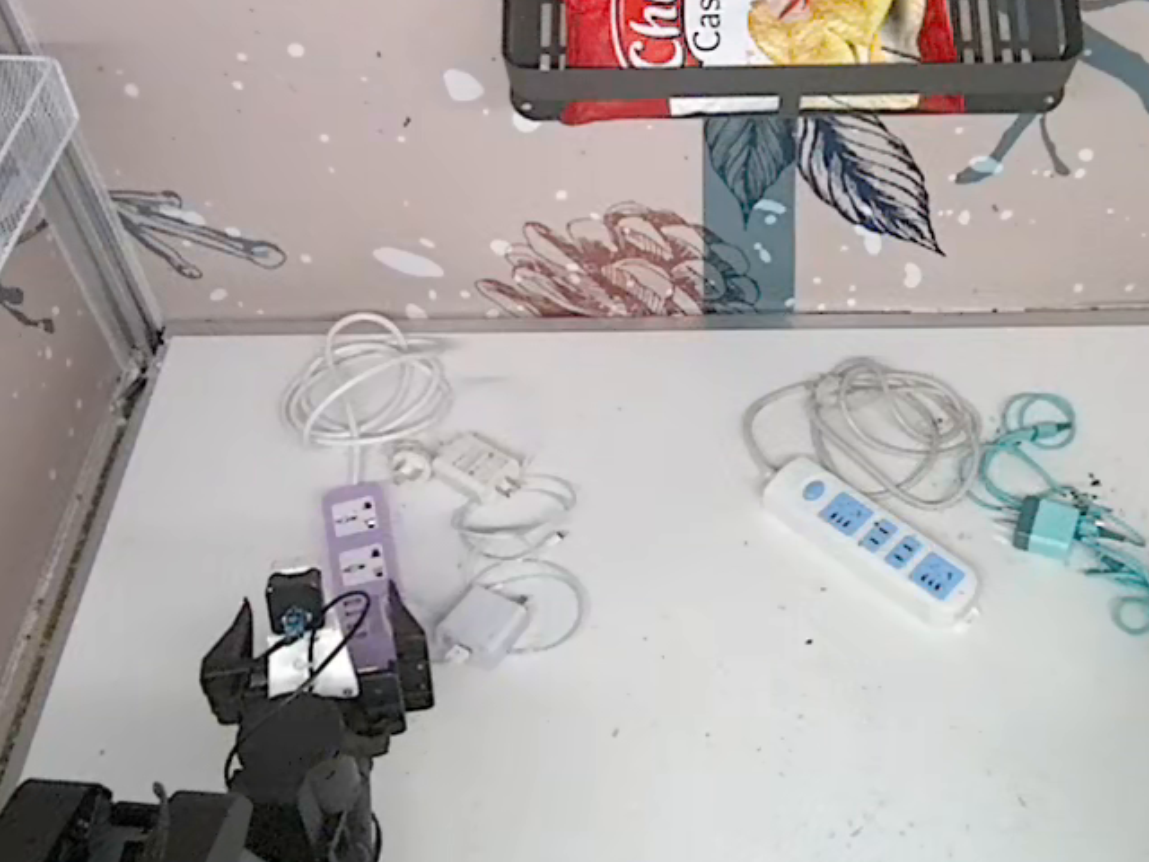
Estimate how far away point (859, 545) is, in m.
1.050
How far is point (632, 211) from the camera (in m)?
1.214
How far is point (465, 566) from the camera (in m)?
1.071
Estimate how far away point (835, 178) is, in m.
1.194
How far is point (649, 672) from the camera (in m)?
1.007
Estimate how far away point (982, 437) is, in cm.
115.1
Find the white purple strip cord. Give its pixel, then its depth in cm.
(383, 388), 119.1 cm
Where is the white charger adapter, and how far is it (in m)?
(480, 457), 1.111 m
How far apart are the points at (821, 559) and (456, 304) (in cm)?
46.0
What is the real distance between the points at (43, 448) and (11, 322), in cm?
15.0
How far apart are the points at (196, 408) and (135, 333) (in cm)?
13.5
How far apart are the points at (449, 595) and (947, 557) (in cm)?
39.8
